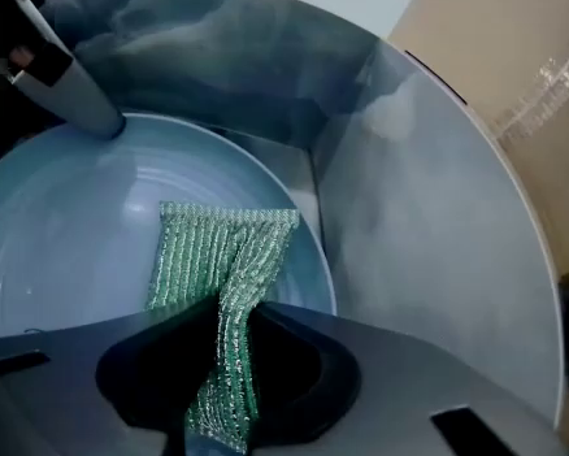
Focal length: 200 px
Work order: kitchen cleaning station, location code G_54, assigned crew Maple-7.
depth check: pixel (163,192) vs the sink near (412,192), which is farther
Answer in a sentence. Between the sink near (412,192) and pixel (163,192), the one that lies farther from the camera is pixel (163,192).
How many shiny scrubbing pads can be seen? Just one
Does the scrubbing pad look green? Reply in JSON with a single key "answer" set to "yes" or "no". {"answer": "yes"}
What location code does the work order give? G_54
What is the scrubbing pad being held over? A round blue dish
